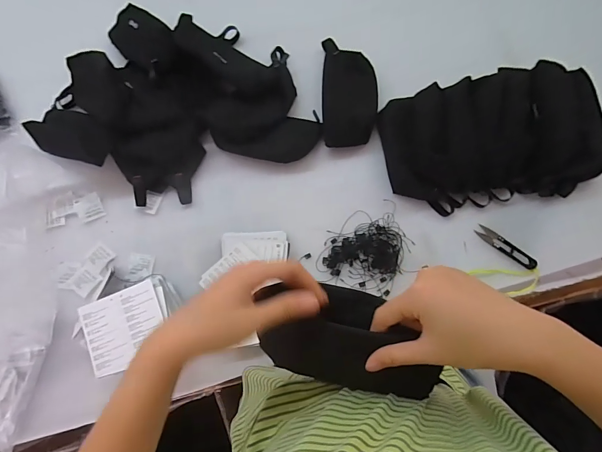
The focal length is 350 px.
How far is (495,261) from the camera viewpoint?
22.47 inches

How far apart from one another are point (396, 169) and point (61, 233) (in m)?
0.564

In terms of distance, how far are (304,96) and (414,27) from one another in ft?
1.333

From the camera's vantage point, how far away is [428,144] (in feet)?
1.905

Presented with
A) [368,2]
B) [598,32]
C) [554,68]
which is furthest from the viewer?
[368,2]

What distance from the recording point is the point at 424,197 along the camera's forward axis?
0.595 meters

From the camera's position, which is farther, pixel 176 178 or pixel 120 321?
pixel 176 178

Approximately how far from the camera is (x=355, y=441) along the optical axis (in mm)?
239

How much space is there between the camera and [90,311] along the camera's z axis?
0.463 metres

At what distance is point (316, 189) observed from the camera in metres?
0.614

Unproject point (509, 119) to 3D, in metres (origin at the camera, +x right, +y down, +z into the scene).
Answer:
(0.335, -0.170, 0.568)

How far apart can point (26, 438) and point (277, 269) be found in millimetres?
503

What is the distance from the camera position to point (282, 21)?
980 millimetres

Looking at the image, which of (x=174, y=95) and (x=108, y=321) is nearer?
(x=108, y=321)

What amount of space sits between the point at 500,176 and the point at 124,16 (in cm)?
70.6

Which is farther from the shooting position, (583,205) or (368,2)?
(368,2)

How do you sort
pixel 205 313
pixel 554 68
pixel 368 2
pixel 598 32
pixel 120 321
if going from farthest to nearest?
pixel 368 2
pixel 598 32
pixel 554 68
pixel 120 321
pixel 205 313

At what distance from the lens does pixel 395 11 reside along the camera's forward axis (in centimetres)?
85.6

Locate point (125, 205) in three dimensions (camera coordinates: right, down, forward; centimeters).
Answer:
(-29.5, -3.4, 59.4)

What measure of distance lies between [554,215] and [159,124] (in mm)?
655

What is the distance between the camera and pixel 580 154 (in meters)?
0.564

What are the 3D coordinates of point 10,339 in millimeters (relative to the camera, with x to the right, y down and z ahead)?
(-403, 158, 492)

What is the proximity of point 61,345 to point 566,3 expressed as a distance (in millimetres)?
1150
